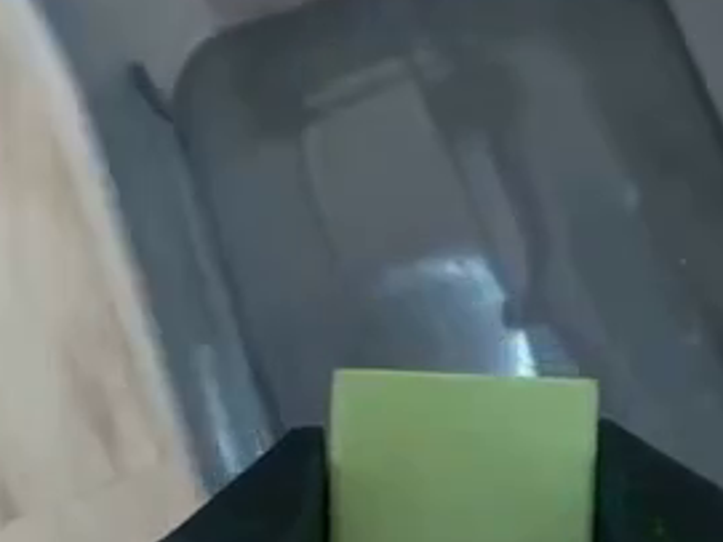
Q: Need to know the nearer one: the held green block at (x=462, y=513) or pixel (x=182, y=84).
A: held green block at (x=462, y=513)
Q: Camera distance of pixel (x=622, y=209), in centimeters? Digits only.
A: 19.5
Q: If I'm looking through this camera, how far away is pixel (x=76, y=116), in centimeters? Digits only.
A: 20.3
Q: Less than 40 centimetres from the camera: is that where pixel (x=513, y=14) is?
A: yep
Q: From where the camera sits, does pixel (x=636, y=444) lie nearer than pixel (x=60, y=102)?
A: yep
